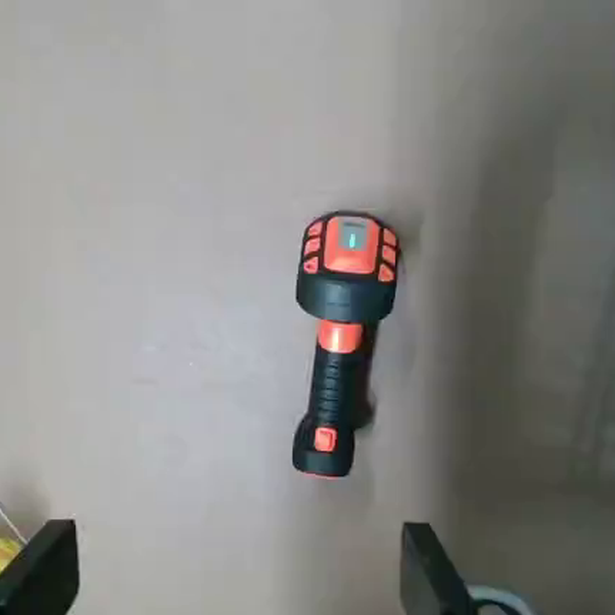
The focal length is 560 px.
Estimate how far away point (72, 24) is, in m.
0.434
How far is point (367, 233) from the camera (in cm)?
39.7
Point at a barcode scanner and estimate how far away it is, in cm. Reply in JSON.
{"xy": [341, 336], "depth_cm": 39.7}
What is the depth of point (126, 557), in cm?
55.7
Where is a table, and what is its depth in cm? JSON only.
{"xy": [72, 187], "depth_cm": 46.7}
